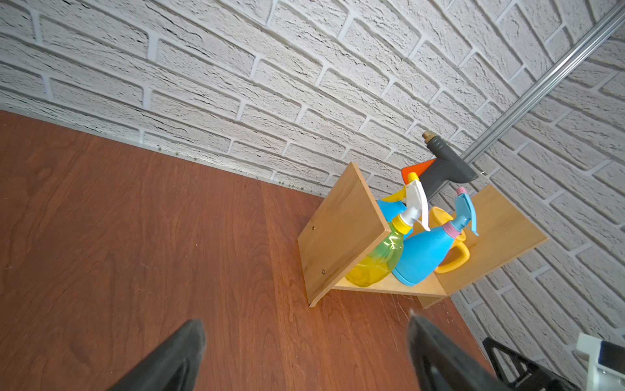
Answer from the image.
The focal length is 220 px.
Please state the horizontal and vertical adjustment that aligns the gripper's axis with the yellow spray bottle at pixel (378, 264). 4.7 in to the right, 6.6 in down.
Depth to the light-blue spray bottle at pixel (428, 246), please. 16.9 in.
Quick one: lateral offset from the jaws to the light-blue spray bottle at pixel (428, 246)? 9.3 in to the right.
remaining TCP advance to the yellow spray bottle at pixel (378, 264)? 8.8 in.
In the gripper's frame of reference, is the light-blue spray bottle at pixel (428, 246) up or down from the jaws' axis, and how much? 7.1 in down.
